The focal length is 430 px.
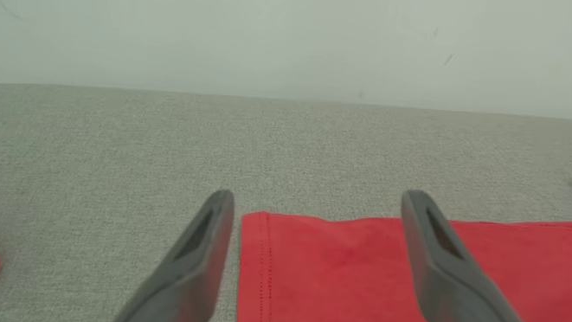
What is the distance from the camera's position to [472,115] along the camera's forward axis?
446mm

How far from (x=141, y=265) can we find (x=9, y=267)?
0.07m

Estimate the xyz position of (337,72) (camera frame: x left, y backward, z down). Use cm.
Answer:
(-7.1, -58.3, -12.4)

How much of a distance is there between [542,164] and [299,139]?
8.60 inches

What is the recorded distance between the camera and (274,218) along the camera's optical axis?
0.26 m

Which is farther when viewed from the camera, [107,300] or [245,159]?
[245,159]

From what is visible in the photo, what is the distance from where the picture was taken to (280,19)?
1.748ft

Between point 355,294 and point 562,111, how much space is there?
0.60m

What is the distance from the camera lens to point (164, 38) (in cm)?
53.8

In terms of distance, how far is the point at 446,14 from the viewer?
0.54m

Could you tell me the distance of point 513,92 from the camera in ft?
2.04

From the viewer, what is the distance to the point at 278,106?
0.41 m

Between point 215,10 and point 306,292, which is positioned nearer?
point 306,292

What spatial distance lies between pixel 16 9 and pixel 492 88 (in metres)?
0.64

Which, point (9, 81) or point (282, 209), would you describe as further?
point (9, 81)

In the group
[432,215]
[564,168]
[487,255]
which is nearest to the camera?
[432,215]

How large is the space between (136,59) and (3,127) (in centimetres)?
23.9

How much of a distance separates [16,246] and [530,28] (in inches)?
24.76

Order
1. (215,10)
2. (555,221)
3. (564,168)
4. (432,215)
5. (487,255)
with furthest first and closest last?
(215,10)
(564,168)
(555,221)
(487,255)
(432,215)

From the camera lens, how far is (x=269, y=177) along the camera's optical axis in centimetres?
30.7

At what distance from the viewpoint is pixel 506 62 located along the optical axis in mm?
591

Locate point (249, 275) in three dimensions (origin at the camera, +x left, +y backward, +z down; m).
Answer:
(0.020, -0.234, 0.063)

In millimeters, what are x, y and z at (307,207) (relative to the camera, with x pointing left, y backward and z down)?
(-14, -284, 31)
